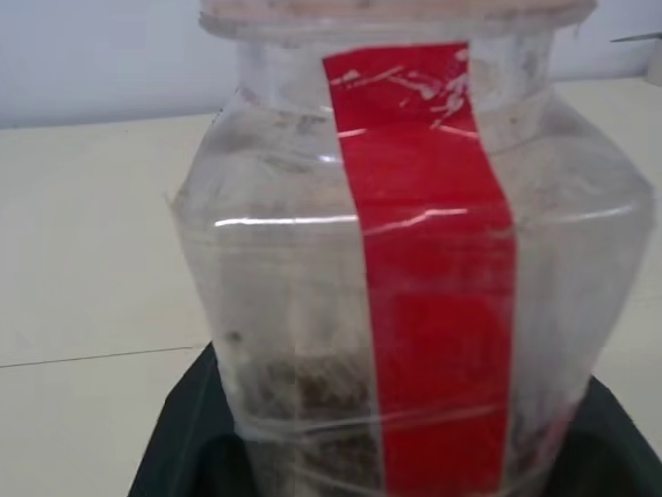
Between the surface at (185,387) and the surface at (72,357), the one that comes first in depth is the surface at (185,387).
For the surface at (656,73) versus the surface at (122,350), the deeper object is the surface at (656,73).
The depth of the surface at (237,446) is 6.4 cm.
The range from the camera to the surface at (647,458) is 6.2 cm.
Relative to the camera, the surface at (632,423) sits at a depth of 6.7 cm.
As the crow flies, the surface at (185,387) to the surface at (656,73) is 62.1 cm.
